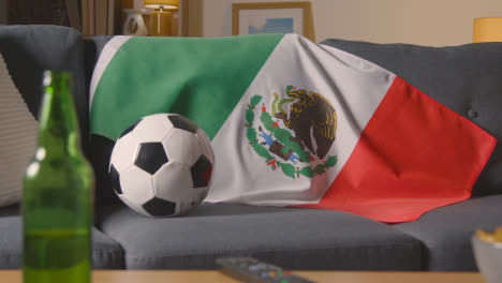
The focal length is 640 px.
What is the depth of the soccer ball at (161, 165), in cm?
147.6
